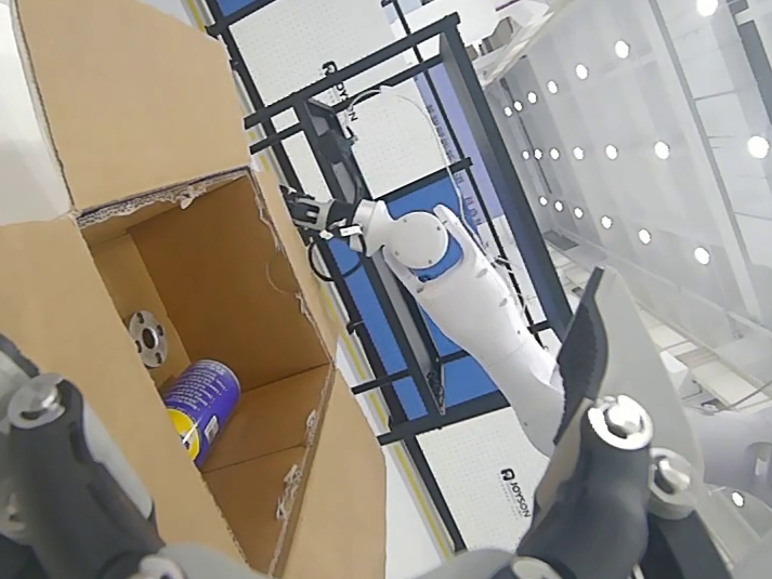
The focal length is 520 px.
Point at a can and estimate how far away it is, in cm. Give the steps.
Position in the image: (204, 395)
Endpoints: (166, 387), (225, 423)
Span in pixels = sqrt((225 - 166)**2 + (423 - 387)**2) = 69 px
Real span ~ 6.2 cm
Depth = focal length * real span / span in pixels = 520 * 6.2 / 69 = 46.7 cm
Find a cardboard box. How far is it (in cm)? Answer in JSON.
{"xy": [175, 224], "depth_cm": 53.1}
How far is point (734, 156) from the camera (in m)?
4.679
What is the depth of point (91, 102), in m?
0.253
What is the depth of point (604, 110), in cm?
597.5
